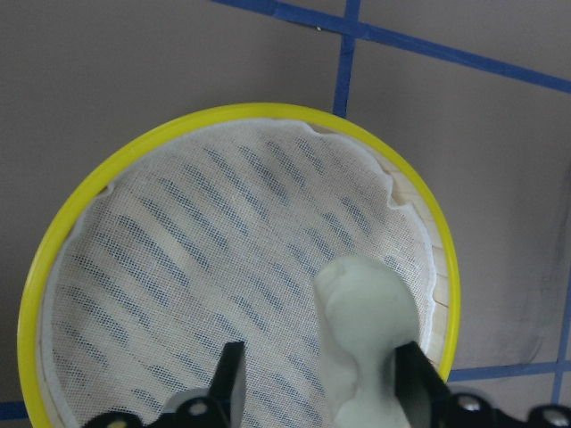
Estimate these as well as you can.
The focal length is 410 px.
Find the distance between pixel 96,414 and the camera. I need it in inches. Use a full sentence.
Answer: Pixel 96,414 lies at roughly 8.3 inches from the camera.
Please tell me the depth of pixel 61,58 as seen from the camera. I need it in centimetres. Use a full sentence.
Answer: From the lens, pixel 61,58 is about 21.3 centimetres away.
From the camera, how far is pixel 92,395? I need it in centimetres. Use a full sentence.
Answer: The estimated depth of pixel 92,395 from the camera is 20.9 centimetres.
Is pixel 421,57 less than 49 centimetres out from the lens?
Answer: Yes
